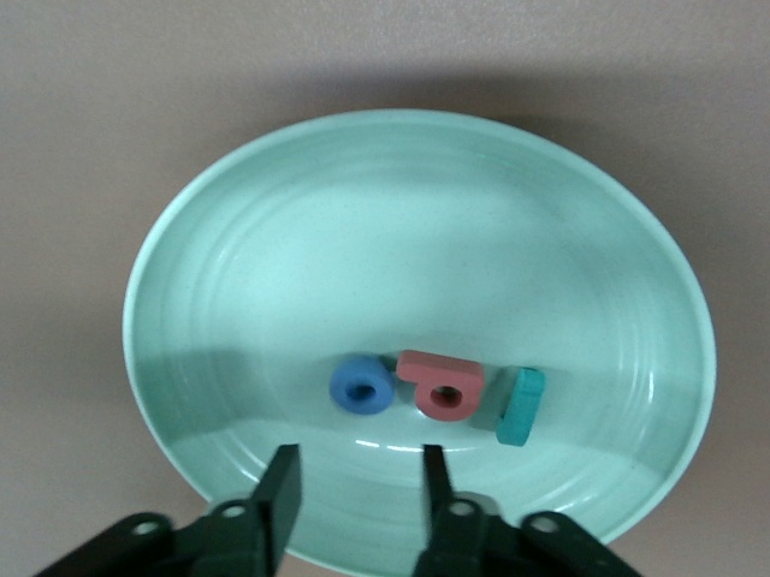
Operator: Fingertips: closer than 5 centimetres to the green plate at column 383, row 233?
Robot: No
